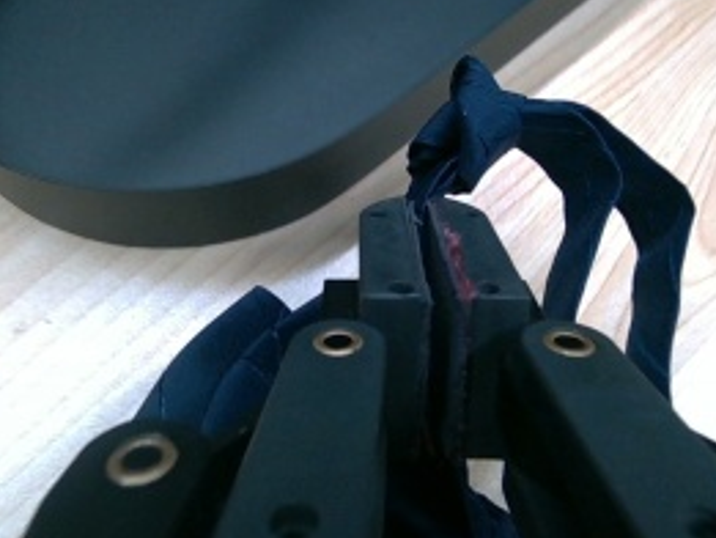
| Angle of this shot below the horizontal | 67 degrees |
